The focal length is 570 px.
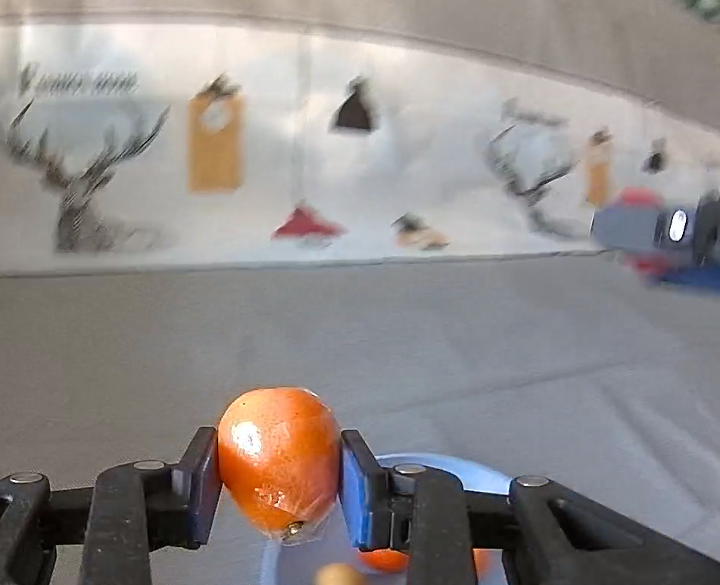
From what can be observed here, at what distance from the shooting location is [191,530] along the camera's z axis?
0.10m

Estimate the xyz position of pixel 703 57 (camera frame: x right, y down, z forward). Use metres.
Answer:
(0.732, -0.483, 0.940)

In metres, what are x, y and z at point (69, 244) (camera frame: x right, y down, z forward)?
(-0.286, -0.050, 0.506)

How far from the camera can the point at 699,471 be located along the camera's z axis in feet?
1.40

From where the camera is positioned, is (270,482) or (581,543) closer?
(581,543)

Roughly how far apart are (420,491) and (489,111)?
72.1cm

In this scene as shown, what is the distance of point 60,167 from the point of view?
1.745ft

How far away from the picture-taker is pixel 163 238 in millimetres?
552

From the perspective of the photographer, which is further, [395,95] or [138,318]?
[395,95]

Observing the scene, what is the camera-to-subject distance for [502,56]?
71.9 centimetres

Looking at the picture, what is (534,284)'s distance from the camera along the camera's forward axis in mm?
650

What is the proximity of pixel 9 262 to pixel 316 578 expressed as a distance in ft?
1.31

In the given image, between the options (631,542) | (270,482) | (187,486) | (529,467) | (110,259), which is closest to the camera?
(631,542)

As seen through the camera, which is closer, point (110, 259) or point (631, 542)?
point (631, 542)

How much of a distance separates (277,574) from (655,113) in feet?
3.21

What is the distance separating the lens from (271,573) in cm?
25.8

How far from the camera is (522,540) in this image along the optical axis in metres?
0.09

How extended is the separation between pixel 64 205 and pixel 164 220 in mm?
109

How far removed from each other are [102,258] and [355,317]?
9.81 inches

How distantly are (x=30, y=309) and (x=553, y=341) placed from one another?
1.628 ft

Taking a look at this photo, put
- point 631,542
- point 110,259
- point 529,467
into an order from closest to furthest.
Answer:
1. point 631,542
2. point 529,467
3. point 110,259

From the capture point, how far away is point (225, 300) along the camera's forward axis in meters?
0.50

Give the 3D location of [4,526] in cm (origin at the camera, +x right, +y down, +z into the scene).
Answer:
(-5.2, 3.5, 6.7)
